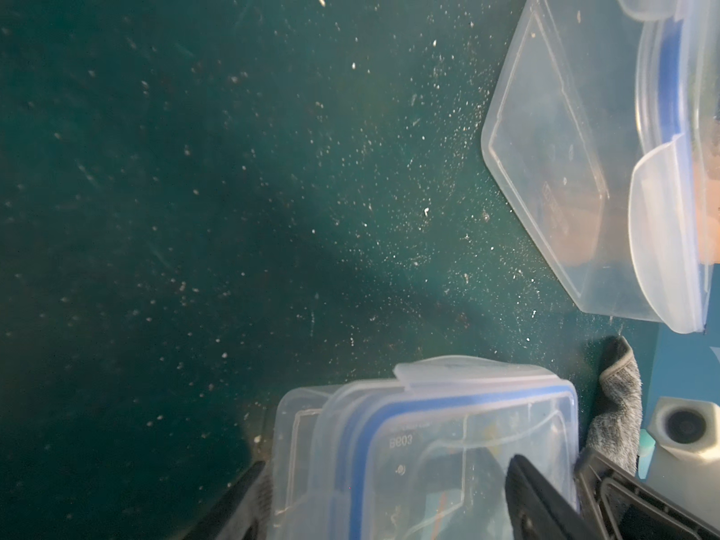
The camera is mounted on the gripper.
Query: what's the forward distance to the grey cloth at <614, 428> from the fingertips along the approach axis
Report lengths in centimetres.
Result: 16.0 centimetres
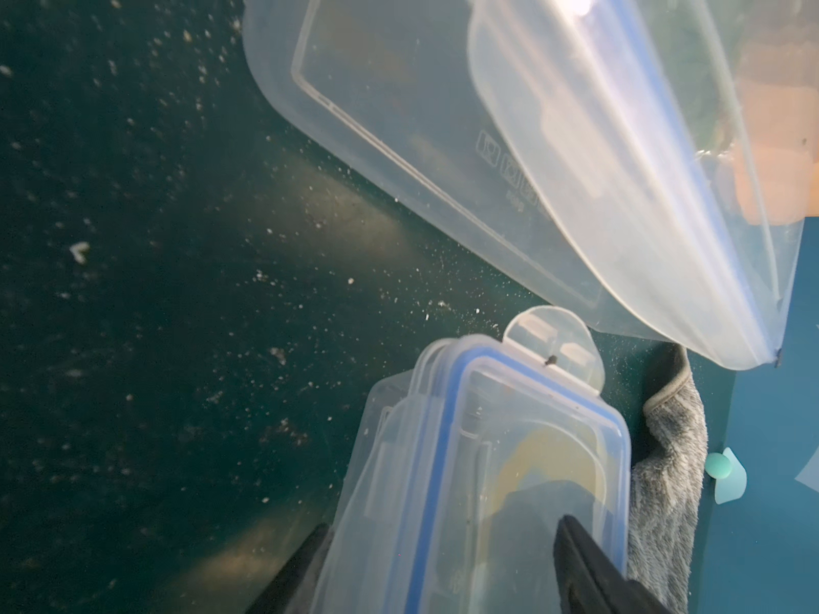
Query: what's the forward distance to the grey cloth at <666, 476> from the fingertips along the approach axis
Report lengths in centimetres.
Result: 12.0 centimetres
